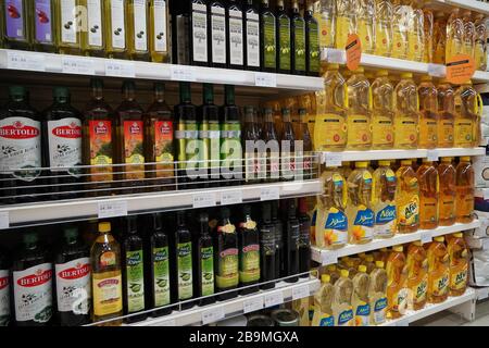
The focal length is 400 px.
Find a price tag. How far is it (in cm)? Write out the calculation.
Location: (25, 61)
Endpoints: (7, 59), (45, 63)
Span in pixels = sqrt((45 - 7)^2 + (63 - 59)^2) = 38 px
Real span ≈ 8.1 cm
Depth = focal length * real span / span in pixels = 400 * 8.1 / 38 = 85.3 cm
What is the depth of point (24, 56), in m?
0.847
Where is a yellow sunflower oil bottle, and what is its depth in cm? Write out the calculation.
Location: (331, 113)
Endpoints: (329, 150), (334, 64)
Span in pixels = sqrt((334 - 329)^2 + (150 - 64)^2) = 86 px
Real span ≈ 27.2 cm
Depth = focal length * real span / span in pixels = 400 * 27.2 / 86 = 126.5 cm
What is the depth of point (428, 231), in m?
1.497
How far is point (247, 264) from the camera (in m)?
1.123
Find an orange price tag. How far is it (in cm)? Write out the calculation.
Location: (353, 51)
Endpoints: (353, 34), (353, 70)
Span in pixels = 70 - 34 = 36 px
Real span ≈ 10.9 cm
Depth = focal length * real span / span in pixels = 400 * 10.9 / 36 = 121.1 cm
